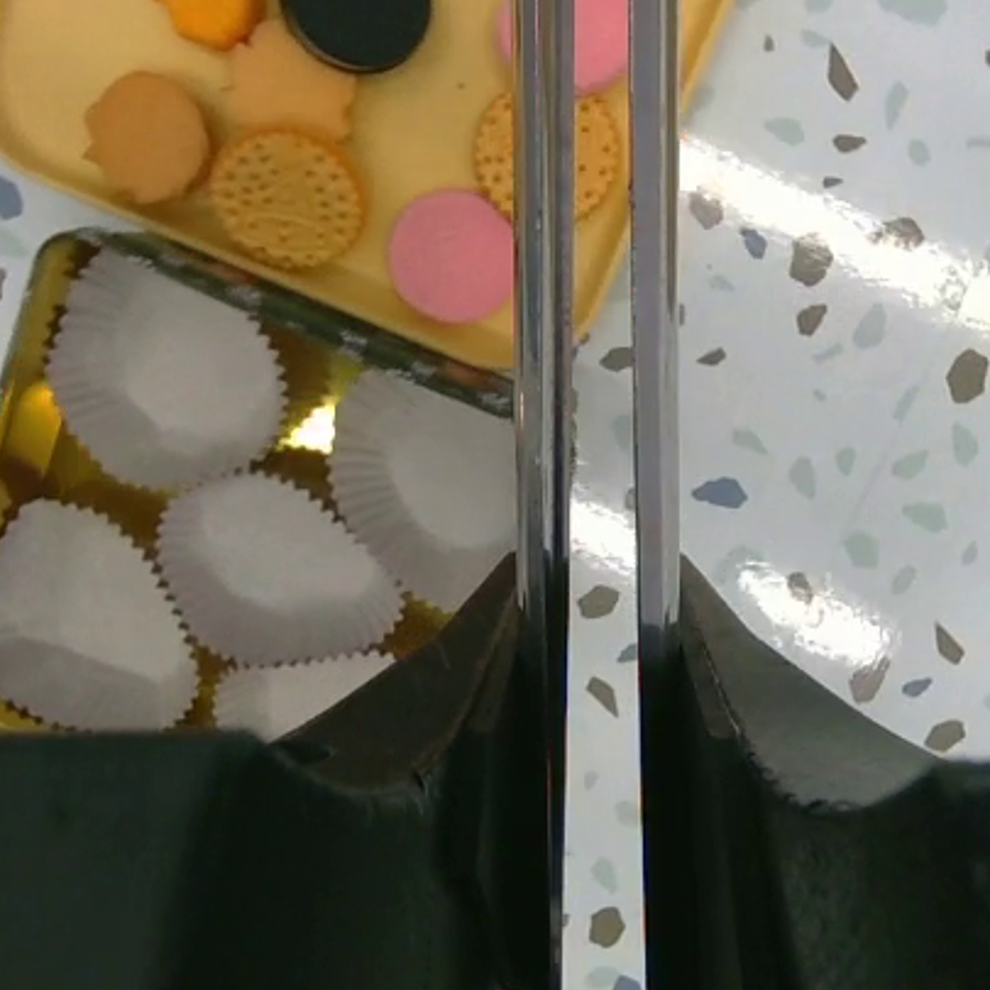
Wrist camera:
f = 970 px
Input: From which side should air be blown at the yellow tray near (64, 18) to move it away from the photo's middle, right or left?
Output: right
Input: Coming at the pink cookie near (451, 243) from the side nearest the gripper: is that from the right or left in the image?
Output: right
